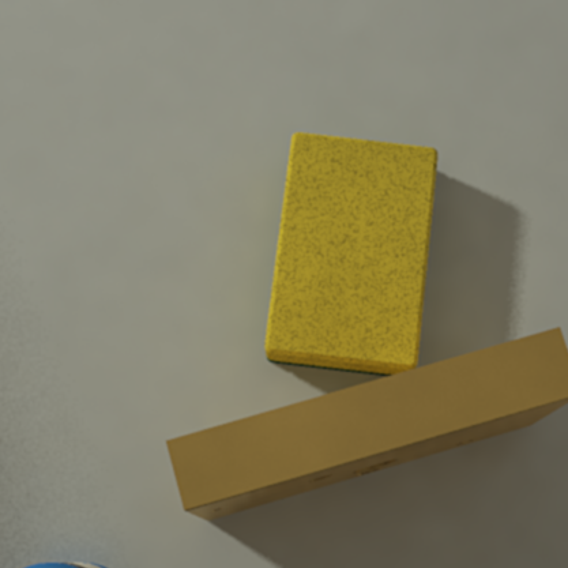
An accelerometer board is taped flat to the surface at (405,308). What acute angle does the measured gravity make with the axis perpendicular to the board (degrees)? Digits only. 0
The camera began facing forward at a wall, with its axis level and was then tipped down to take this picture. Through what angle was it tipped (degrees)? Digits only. 76
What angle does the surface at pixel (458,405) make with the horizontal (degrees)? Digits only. 0
